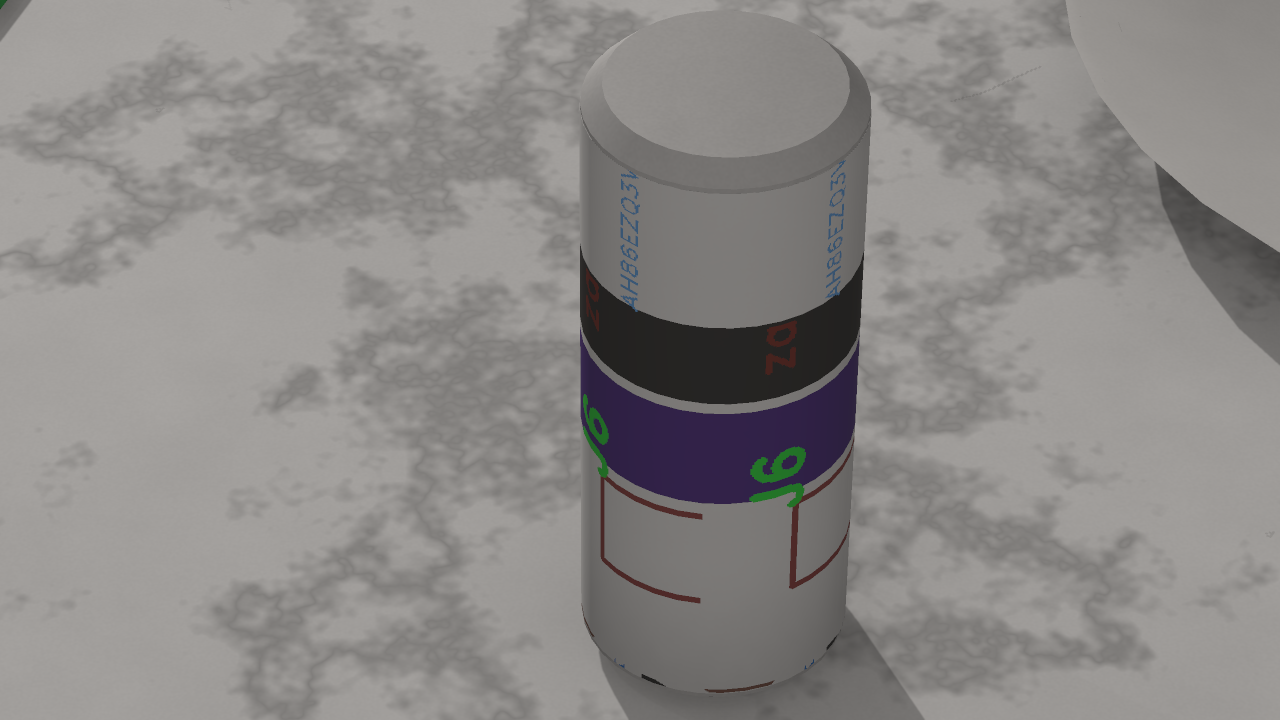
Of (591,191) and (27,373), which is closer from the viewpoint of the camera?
(591,191)

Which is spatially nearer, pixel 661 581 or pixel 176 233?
pixel 661 581

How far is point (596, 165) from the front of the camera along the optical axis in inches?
29.50

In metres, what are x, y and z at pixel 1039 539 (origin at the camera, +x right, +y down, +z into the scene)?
(0.082, 0.037, 0.858)

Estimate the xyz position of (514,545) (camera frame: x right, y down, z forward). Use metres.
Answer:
(-0.026, 0.038, 0.855)

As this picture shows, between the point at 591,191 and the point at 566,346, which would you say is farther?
the point at 566,346

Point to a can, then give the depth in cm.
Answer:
(719,347), 75.9 cm

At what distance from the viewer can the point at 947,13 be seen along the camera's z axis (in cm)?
100.1

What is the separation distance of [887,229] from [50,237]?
0.188 meters

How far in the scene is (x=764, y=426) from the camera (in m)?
0.773

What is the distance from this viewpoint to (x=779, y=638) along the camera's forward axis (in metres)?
0.810

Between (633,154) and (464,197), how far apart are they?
208mm

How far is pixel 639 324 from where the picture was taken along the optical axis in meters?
0.761

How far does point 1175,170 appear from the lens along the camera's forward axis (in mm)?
922

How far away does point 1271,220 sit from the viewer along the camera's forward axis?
0.911 meters

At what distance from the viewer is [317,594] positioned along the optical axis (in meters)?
0.844

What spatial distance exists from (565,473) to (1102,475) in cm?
11.3

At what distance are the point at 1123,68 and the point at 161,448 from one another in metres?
0.241
